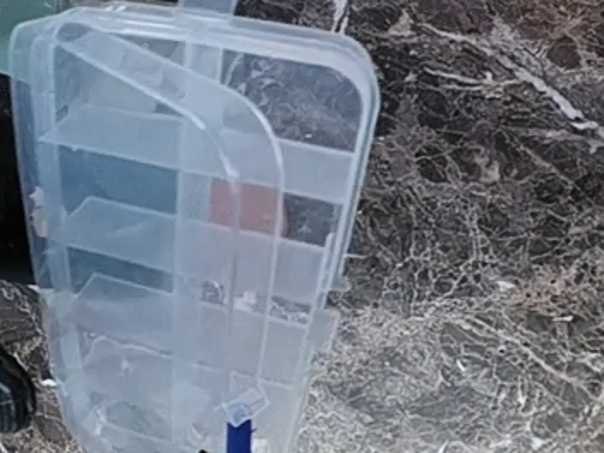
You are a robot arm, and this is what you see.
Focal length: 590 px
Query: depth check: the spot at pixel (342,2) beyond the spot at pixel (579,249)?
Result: yes
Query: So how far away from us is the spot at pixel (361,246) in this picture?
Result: about 0.283 meters
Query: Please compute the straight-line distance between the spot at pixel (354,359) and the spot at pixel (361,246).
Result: about 0.054 meters
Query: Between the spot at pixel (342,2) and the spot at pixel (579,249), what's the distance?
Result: about 0.179 meters
